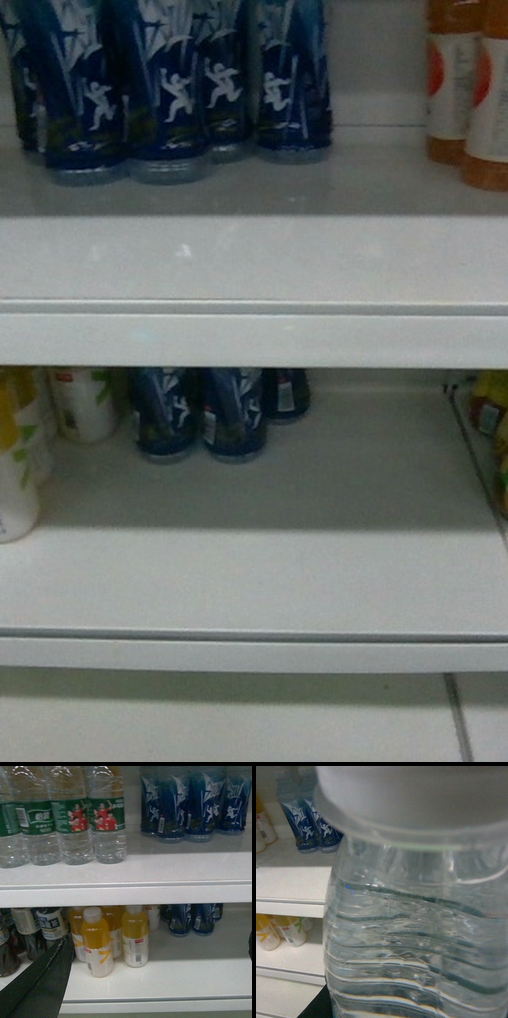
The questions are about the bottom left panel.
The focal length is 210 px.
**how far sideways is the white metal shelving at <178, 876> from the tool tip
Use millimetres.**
Looks like 56 mm to the right.

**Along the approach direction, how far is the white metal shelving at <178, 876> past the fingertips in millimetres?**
Estimated 250 mm.

